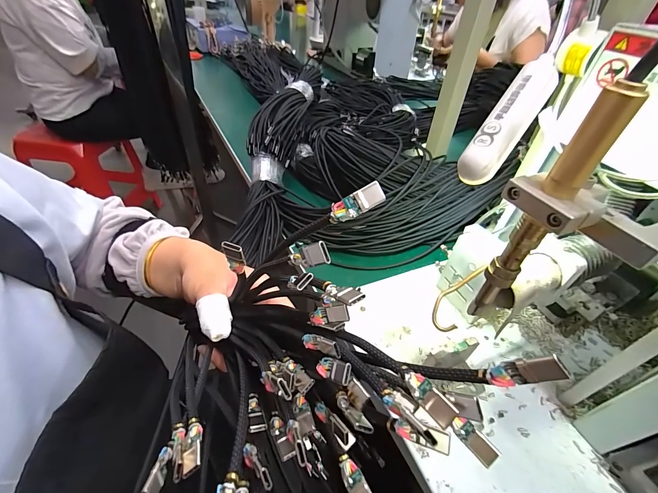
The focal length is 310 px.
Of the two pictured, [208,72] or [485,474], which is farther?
[208,72]

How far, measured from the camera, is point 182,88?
3.140 feet

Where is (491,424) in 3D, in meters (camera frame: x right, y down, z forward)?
(0.144, 0.158, 0.275)

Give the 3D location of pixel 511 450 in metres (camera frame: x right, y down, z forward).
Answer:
(0.153, 0.172, 0.260)

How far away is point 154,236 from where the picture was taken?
293mm

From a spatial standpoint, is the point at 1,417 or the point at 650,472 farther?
the point at 650,472

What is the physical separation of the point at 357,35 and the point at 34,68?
43.11 inches

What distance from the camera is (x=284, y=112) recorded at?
1.742ft

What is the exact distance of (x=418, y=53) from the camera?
3.732 ft

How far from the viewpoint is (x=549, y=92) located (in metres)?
0.196

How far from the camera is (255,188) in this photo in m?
0.484

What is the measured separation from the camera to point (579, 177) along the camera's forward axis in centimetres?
16.2

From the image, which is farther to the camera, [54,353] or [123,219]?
[123,219]

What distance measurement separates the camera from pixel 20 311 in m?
0.176

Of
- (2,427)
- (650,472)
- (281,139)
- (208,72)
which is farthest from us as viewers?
(208,72)

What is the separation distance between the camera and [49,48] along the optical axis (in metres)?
0.991

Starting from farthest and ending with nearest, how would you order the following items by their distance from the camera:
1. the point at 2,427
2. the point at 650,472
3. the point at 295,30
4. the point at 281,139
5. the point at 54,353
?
the point at 295,30 → the point at 281,139 → the point at 650,472 → the point at 54,353 → the point at 2,427

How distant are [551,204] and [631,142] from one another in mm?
202

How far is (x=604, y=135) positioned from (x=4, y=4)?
144.9 cm

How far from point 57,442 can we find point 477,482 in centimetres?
28.2

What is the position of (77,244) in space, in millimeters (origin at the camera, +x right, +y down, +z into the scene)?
(-210, -2, 259)

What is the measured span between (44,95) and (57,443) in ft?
4.592

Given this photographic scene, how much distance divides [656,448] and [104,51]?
1570mm
